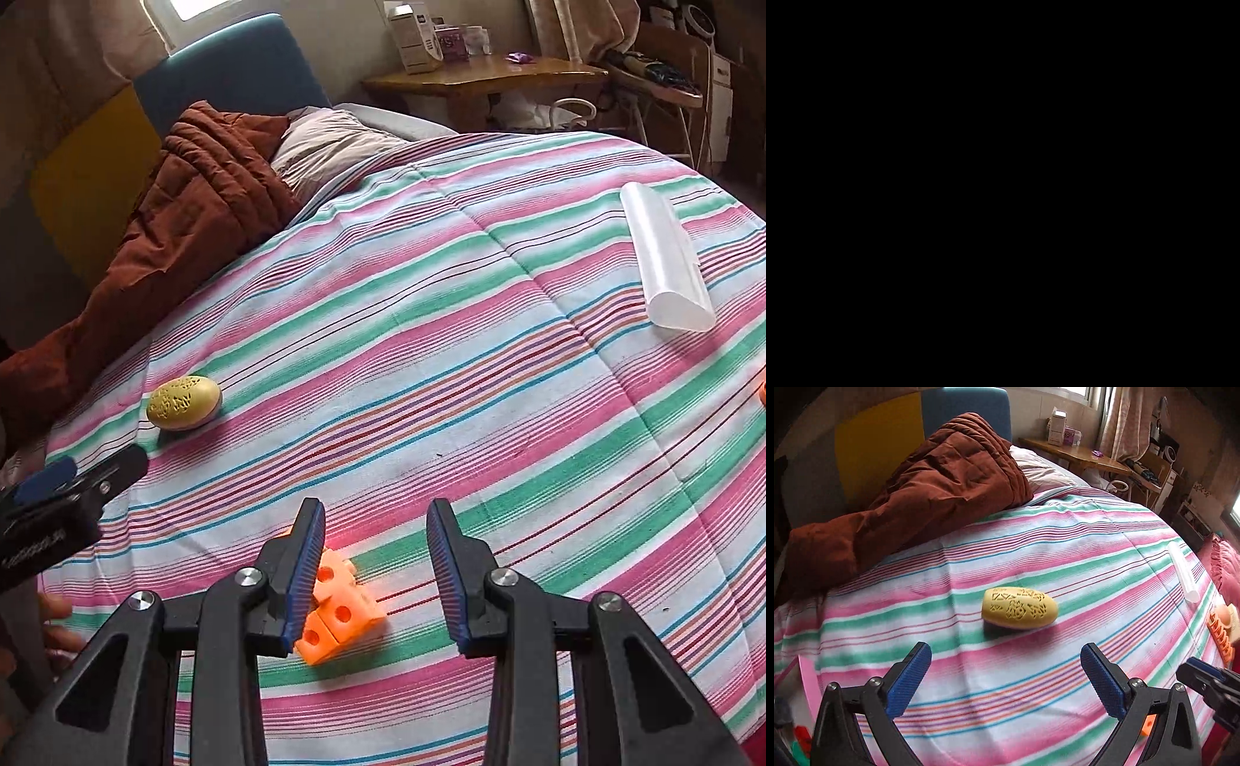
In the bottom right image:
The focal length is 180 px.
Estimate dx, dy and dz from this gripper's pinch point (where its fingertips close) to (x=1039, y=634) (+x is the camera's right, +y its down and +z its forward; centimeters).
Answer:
(3.4, 0.9, 4.4)

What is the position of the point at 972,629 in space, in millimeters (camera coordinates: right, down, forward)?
(-32, 38, 171)

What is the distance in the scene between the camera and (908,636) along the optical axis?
158mm

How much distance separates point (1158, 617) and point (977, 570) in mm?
267

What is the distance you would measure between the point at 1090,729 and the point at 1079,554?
0.224 meters

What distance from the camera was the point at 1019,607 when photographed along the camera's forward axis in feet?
0.526

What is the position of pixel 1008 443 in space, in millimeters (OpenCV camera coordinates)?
(10, -438, 402)

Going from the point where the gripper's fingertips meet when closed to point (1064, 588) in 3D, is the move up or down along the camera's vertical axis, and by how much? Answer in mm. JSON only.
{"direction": "up", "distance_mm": 37}

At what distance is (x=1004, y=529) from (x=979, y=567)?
82 millimetres

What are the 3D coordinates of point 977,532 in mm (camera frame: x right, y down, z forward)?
(-42, -86, 251)

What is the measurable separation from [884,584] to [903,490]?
0.447 ft

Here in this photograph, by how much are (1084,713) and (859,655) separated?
23.7 centimetres

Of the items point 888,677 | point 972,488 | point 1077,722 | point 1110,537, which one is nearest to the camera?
point 888,677

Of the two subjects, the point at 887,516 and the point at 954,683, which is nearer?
the point at 954,683

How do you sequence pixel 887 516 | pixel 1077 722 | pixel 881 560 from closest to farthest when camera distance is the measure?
pixel 1077 722, pixel 887 516, pixel 881 560

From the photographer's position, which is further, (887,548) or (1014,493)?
(1014,493)

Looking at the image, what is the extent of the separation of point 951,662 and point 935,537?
175mm

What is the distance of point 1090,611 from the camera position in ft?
0.631

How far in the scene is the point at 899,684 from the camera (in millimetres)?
67

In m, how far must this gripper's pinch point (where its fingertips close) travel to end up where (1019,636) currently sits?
0.045

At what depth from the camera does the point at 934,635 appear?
16.3cm

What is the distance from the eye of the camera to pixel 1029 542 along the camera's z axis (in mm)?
241

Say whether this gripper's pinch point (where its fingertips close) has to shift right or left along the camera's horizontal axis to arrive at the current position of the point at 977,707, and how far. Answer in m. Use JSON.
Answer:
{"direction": "left", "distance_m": 0.024}

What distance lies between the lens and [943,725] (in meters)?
0.115

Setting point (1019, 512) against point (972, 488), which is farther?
point (1019, 512)

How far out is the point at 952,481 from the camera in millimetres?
234

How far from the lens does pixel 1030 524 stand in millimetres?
268
